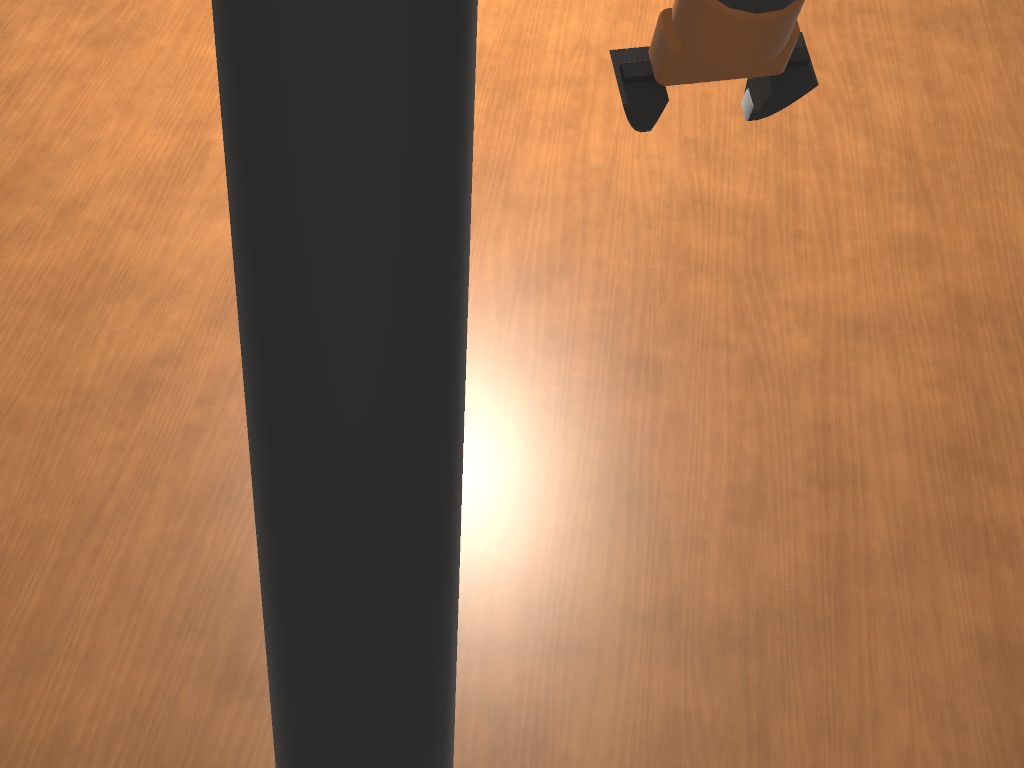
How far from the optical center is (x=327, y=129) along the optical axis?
308 mm

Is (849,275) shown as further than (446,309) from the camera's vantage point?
Yes

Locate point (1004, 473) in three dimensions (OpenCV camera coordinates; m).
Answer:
(0.379, 0.069, 1.062)

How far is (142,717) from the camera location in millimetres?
902

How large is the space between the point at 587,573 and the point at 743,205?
0.48m

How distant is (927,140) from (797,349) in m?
0.37

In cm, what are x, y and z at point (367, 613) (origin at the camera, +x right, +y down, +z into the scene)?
(-4.1, 6.6, 39.6)

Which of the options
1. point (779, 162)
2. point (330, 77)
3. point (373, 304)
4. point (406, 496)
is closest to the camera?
point (330, 77)

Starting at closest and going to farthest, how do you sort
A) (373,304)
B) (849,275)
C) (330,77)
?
(330,77), (373,304), (849,275)

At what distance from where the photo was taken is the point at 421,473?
0.38 m

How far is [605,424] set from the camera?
1101 mm

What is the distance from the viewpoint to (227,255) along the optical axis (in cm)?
126.1

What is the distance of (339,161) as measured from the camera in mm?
313

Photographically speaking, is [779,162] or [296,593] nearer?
[296,593]

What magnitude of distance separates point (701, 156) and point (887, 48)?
31.3 cm

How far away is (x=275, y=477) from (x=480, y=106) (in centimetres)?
111.8

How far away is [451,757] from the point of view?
474mm

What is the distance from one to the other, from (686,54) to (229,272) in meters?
0.62

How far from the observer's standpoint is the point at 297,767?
445mm

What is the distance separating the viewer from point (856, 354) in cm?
116.2

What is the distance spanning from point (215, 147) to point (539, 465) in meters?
0.55

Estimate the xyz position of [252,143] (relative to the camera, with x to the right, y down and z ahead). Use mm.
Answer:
(-60, -55, 317)

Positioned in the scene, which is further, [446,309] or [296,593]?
[296,593]
